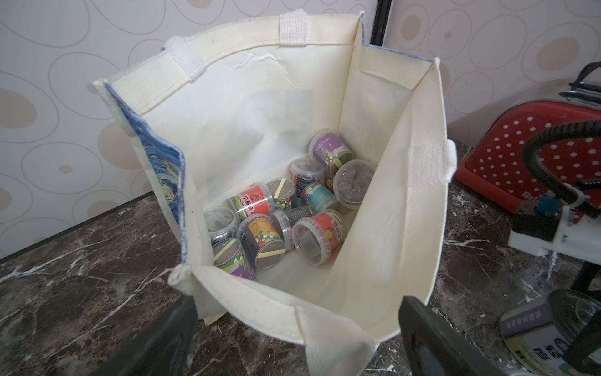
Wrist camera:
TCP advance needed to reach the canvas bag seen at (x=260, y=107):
30.2 cm
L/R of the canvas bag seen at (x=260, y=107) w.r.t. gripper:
Left
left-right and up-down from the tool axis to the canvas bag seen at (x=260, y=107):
6.1 cm left, then 4.2 cm up
